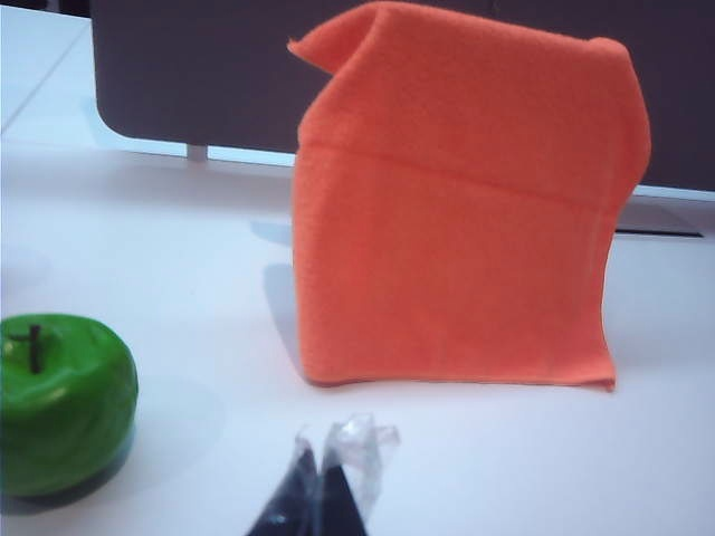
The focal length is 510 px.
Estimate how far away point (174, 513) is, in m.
0.244
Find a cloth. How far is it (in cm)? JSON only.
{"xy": [458, 223], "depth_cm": 34.6}
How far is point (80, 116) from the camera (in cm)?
63.1
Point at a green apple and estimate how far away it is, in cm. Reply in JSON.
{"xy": [62, 402], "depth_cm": 20.8}
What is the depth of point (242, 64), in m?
0.546
